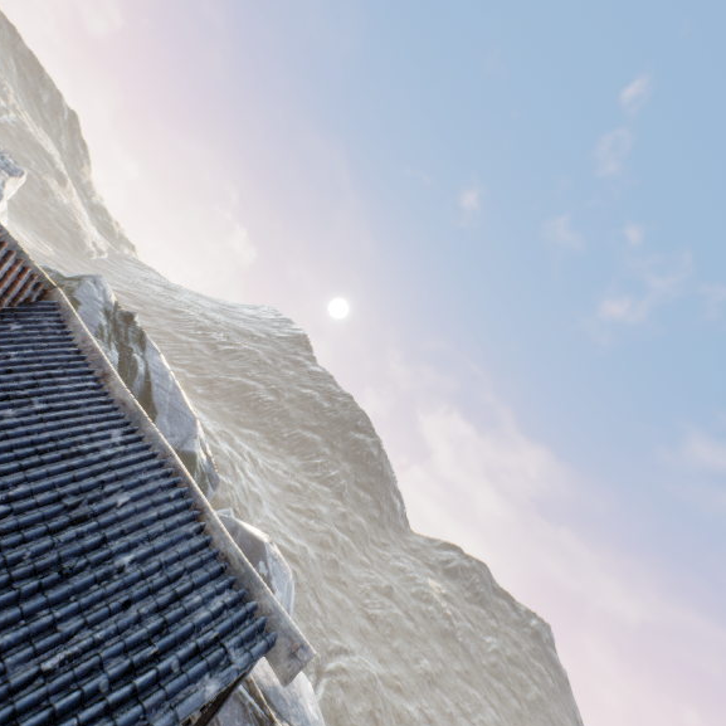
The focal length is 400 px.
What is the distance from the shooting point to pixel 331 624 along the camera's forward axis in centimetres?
4557

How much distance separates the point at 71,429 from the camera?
5299 mm

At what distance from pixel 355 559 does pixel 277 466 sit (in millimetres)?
21623

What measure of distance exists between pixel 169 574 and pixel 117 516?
917 millimetres

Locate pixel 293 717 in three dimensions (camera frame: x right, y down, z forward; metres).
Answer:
(-3.04, 15.20, 17.63)

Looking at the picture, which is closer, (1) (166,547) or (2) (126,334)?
(1) (166,547)

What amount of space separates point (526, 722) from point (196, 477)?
8226 centimetres

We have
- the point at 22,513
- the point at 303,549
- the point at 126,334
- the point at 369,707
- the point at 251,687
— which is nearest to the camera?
the point at 22,513

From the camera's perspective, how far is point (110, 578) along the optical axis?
4.10 m

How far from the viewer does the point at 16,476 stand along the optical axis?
14.7 feet

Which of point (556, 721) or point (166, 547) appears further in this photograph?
point (556, 721)

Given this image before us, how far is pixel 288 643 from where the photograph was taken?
4.34 meters

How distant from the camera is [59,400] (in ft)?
18.4

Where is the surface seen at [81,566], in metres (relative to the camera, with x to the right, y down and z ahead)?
(-2.86, 2.06, 4.02)

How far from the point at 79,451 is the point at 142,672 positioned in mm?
2732

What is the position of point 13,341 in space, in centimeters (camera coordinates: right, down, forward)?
(-548, -33, 609)

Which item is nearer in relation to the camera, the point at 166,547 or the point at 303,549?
the point at 166,547

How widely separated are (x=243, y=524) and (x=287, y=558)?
2346 cm

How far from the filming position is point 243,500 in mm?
45455

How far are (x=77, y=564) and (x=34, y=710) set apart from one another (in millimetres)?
1164

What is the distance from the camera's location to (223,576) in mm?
4672

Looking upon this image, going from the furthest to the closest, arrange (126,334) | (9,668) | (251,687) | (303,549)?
(303,549), (126,334), (251,687), (9,668)

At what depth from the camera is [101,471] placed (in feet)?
16.3
